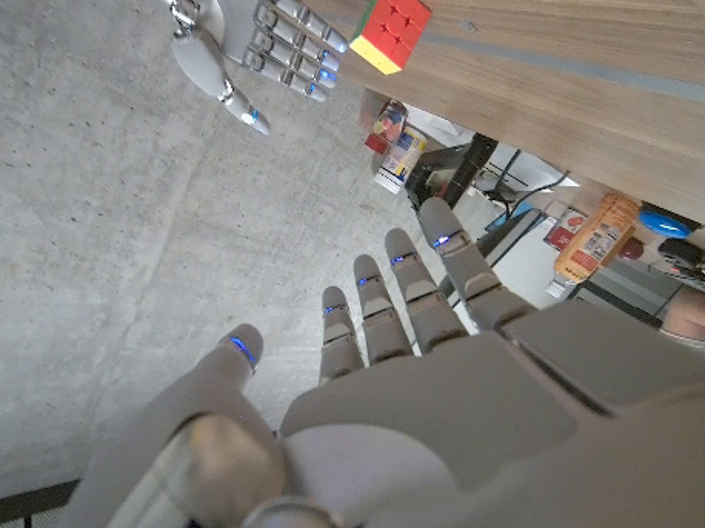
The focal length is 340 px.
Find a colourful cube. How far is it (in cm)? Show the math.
Position in the image: (390, 23)
Endpoints: (366, 14), (417, 41)
Size in pixels = √((417 - 366)² + (41 - 14)²) = 58 px
Real size ≈ 5.8 cm
Depth = focal length × real size / size in pixels = 340 × 5.8 / 58 = 34.0 cm
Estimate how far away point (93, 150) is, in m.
0.725
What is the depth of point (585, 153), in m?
0.420
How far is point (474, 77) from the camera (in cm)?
41.5
